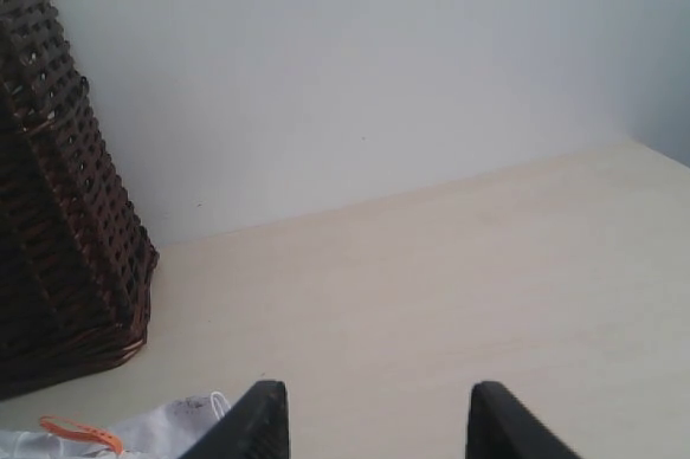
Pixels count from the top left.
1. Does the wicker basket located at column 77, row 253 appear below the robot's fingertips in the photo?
no
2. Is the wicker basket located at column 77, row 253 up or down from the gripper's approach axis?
down
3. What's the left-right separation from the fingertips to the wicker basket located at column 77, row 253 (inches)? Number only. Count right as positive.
-9.4
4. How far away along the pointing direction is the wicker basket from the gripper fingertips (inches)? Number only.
13.7
